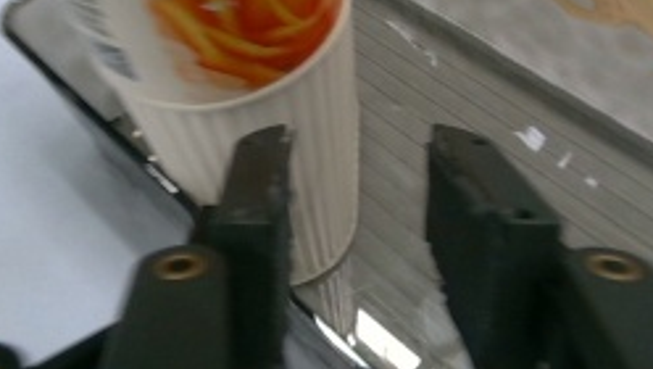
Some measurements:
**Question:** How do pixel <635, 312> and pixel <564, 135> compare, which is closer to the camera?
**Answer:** pixel <635, 312>

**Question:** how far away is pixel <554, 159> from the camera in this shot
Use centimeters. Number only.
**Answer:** 22.4

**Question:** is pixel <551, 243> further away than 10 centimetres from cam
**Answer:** No

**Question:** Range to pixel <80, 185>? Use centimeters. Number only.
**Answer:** 23.2

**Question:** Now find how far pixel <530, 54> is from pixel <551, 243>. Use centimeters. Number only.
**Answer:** 18.4

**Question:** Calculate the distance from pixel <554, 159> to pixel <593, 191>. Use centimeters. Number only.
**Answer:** 1.8

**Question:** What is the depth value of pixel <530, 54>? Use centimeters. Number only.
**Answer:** 23.9

